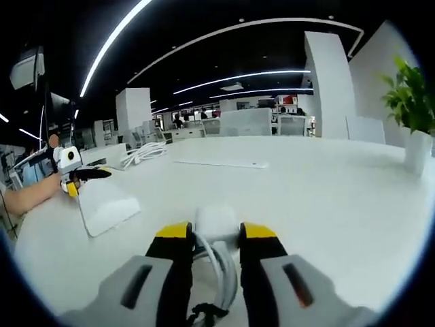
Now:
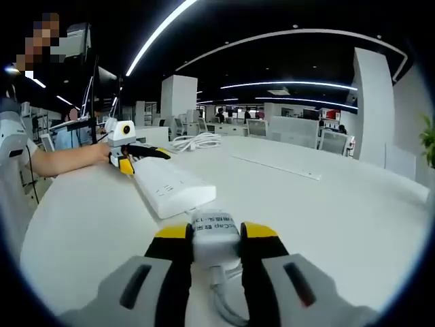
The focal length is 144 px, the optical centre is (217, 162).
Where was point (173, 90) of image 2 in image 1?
[127, 104]
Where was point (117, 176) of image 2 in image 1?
[69, 202]
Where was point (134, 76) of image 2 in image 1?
[88, 96]
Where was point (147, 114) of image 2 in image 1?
[107, 132]
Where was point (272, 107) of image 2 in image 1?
[228, 103]
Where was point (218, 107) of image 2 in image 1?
[174, 114]
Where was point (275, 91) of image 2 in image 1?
[228, 87]
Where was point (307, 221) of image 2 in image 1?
[241, 221]
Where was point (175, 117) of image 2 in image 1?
[132, 131]
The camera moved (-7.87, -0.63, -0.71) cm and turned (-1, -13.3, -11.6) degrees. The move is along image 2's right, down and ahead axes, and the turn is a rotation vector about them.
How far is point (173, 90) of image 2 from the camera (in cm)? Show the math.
In image 1: (127, 104)
Lens distortion: too large to triangulate
Depth ≈ 438.7 cm
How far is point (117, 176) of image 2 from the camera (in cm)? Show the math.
In image 1: (69, 202)
Lens distortion: too large to triangulate
Depth ≈ 29.8 cm
